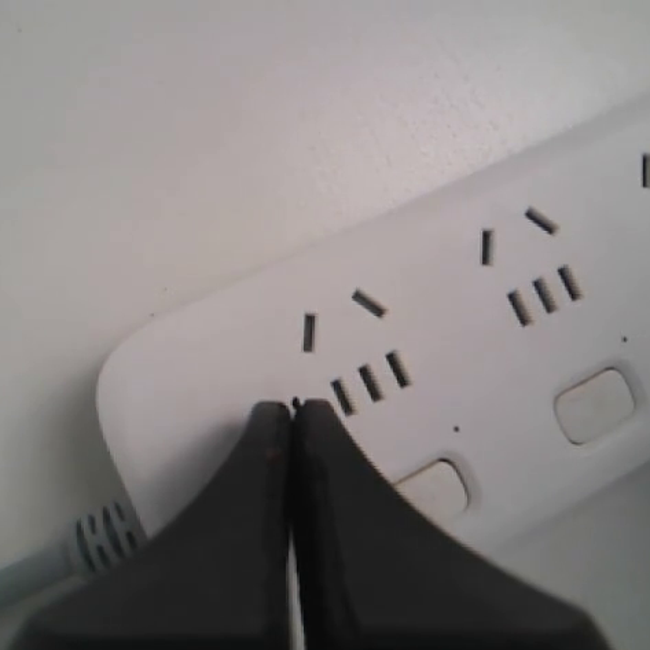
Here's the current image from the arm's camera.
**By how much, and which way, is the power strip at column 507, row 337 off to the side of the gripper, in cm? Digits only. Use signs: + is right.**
4.5

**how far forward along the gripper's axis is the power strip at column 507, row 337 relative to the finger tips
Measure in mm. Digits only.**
28

